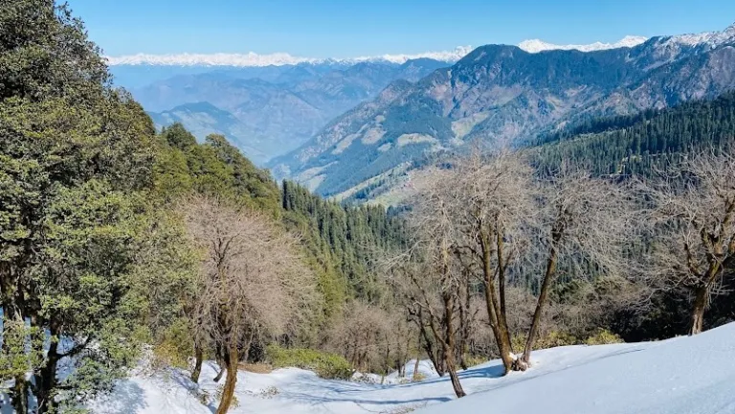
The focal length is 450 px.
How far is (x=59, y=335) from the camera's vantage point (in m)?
11.6

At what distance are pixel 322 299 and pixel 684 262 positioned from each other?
49150mm

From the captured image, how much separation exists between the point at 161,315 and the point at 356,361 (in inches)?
1455

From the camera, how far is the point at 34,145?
9906mm

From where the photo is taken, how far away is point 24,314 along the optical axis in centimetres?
1153

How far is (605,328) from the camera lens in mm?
42406

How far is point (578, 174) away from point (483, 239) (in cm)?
390

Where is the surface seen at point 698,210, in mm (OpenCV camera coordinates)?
(12086, 122, 16625)

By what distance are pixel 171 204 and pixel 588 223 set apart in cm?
2478

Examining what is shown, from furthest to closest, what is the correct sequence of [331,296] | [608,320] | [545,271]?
1. [331,296]
2. [608,320]
3. [545,271]

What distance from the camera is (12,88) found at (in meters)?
11.2

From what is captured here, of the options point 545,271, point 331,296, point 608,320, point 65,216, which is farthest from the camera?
point 331,296

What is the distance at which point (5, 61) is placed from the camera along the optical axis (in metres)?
10.5

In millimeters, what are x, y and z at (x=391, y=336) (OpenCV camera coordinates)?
(2641, 14033, 49219)

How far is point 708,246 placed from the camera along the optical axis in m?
16.7

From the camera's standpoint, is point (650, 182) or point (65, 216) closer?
point (65, 216)

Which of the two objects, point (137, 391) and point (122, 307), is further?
point (137, 391)

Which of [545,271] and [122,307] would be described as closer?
[122,307]

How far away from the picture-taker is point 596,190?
582 inches

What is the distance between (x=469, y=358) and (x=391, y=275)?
21887mm

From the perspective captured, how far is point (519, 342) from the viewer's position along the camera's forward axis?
103ft

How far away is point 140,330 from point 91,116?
5.57 metres

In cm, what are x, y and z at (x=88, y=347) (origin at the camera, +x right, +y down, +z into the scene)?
(-734, 369, 1196)
